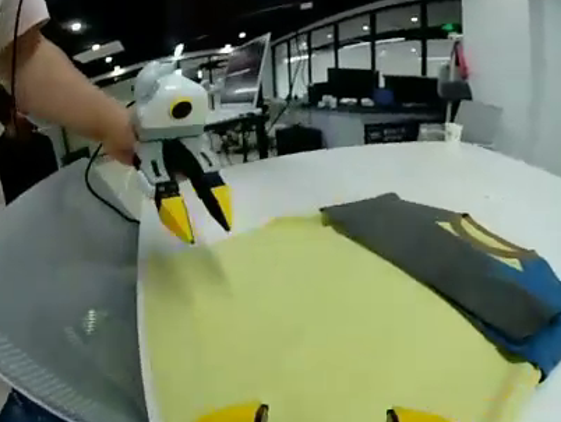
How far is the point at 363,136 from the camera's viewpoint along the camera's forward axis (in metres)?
2.271

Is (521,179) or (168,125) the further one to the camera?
(521,179)

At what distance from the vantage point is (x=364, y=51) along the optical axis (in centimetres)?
427.7

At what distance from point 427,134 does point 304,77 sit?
14.791 feet

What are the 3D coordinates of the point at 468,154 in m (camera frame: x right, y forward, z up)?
(0.599, 0.823, 0.217)

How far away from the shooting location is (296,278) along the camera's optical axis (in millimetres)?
291

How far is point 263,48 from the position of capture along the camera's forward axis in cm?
77.7

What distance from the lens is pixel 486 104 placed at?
1872 millimetres

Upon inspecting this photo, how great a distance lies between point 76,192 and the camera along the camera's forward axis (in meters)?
0.353

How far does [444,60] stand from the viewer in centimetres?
300.4

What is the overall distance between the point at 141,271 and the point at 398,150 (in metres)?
0.771

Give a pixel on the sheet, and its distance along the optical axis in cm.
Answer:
(304, 343), 21.2 cm

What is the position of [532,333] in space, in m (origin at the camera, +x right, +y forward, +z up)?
(0.213, 0.166, -0.093)

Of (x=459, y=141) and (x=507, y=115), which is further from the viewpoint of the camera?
(x=507, y=115)

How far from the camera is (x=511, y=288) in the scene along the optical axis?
22.9cm

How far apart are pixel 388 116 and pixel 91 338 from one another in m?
2.508

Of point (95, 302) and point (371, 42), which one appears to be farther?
point (371, 42)

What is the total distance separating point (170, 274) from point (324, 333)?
197mm
